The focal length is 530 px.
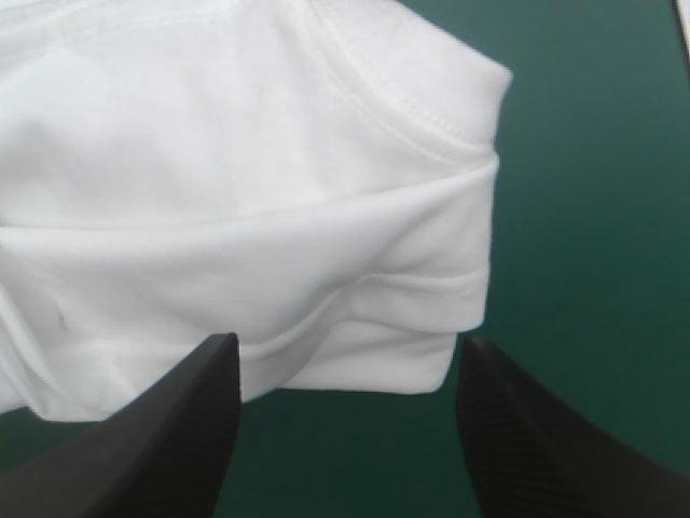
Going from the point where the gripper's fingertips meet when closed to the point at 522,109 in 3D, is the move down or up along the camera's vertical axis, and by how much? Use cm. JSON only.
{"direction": "up", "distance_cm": 7.4}

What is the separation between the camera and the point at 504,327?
0.20 meters

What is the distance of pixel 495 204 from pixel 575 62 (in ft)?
0.17

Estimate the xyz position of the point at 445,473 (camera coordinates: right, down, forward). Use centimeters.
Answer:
(4.2, 9.8, 22.0)

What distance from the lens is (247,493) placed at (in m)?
0.23

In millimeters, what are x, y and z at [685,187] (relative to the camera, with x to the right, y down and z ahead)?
(120, -17, 190)

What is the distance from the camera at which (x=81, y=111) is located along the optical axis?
17.8cm

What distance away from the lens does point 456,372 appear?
8.20 inches

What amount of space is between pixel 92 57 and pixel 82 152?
0.105 feet

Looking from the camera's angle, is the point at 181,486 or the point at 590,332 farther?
the point at 590,332

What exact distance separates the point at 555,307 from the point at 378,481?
101mm

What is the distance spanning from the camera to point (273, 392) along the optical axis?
0.21 m

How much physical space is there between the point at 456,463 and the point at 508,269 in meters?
0.08

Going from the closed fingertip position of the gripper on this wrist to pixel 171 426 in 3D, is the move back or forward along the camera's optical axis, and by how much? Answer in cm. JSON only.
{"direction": "back", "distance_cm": 4.2}

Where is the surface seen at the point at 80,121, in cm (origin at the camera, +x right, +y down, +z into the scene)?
(-8.7, -3.7, 17.8)

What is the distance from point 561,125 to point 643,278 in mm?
67

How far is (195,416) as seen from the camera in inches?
3.58

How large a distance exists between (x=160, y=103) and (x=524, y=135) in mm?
125

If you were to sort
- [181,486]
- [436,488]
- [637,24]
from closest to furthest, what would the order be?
[181,486] → [637,24] → [436,488]

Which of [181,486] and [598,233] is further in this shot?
[598,233]

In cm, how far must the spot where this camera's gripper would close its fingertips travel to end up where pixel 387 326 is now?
7.7

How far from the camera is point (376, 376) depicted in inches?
8.06

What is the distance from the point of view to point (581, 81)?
0.591 feet

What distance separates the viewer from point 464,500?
0.22 m

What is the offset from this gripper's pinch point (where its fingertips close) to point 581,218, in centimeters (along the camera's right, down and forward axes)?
(8.4, -3.8, 7.1)

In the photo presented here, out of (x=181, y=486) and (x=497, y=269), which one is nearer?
(x=181, y=486)

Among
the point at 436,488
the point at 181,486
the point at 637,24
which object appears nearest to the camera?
the point at 181,486
